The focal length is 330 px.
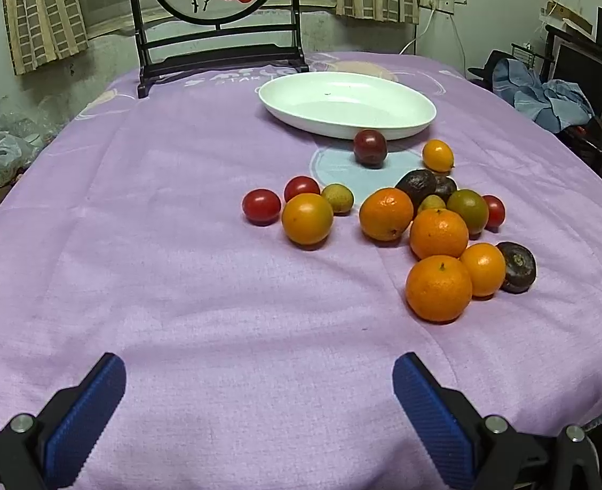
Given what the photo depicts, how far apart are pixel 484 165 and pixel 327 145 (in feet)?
0.661

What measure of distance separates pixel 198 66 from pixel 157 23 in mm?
666

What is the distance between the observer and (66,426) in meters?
0.057

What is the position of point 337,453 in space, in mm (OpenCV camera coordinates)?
(20, 96, 130)

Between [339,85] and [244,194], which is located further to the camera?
[339,85]

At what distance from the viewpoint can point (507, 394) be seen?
0.147m

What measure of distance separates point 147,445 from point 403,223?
21.8 centimetres

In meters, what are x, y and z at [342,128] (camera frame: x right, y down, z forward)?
(0.049, -0.129, 0.349)

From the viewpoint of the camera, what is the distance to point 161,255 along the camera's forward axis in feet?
0.775

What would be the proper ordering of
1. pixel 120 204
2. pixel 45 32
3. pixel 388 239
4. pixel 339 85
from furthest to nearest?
pixel 45 32, pixel 339 85, pixel 120 204, pixel 388 239

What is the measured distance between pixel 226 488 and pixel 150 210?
243mm

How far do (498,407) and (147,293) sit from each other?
0.235 meters

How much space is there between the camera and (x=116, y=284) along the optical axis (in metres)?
0.213

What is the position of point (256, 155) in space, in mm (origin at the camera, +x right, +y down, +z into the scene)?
(-48, -99, 353)

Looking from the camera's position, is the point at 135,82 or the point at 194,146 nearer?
the point at 194,146

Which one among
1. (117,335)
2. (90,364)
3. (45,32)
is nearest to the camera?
(90,364)

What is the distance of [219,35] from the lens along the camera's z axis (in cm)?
58.8

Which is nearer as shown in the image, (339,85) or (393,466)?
(393,466)

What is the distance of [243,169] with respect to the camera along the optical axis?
33.0cm

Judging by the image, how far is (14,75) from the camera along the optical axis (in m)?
0.885

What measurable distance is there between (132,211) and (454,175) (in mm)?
342

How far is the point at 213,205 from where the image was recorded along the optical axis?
0.286 meters

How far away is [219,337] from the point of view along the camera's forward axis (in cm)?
18.4
